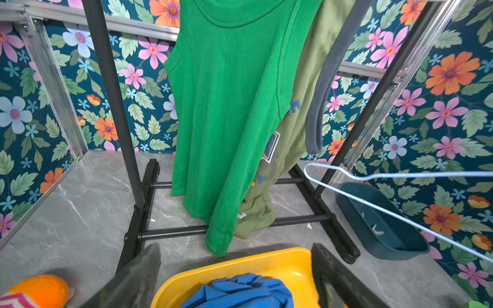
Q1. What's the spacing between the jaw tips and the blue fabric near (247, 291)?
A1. About 0.290 m straight-line.

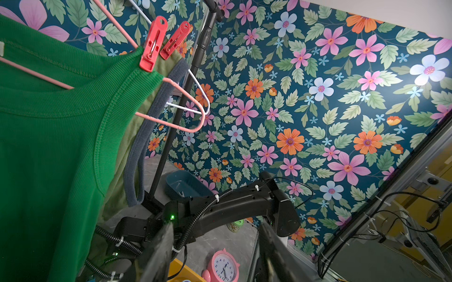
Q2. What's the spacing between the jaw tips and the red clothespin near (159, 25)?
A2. About 0.204 m straight-line.

